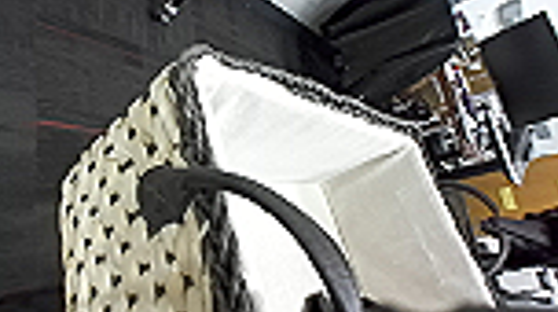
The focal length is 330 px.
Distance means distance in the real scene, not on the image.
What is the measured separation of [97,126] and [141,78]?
0.902 ft

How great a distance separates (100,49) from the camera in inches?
44.42

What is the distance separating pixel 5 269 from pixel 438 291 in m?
0.92

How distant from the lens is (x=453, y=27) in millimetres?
1449

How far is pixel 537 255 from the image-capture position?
370mm

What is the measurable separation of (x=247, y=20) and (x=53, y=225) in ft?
4.94

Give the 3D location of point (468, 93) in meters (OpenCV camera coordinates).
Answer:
(1.181, -0.389, 2.093)

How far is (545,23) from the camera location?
1866mm

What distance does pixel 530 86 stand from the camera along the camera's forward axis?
1833 millimetres

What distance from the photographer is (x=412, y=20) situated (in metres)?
1.55

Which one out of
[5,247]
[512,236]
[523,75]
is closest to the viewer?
[512,236]

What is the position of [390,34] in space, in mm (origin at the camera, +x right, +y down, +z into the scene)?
(535, -580, 1605)

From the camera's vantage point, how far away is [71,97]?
3.282 feet

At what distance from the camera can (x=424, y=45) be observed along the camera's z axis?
1513mm

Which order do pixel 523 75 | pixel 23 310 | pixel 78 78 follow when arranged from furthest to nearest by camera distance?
pixel 523 75, pixel 78 78, pixel 23 310

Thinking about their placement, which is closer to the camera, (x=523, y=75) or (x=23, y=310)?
(x=23, y=310)

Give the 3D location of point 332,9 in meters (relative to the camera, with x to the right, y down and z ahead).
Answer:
(0.327, -0.904, 2.062)

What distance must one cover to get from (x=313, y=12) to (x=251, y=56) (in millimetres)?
556

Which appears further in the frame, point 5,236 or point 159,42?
point 159,42

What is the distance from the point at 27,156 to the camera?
2.813 feet

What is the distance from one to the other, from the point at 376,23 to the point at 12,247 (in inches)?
66.66

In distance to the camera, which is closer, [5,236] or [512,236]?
[512,236]

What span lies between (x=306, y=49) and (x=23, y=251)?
2.00 meters
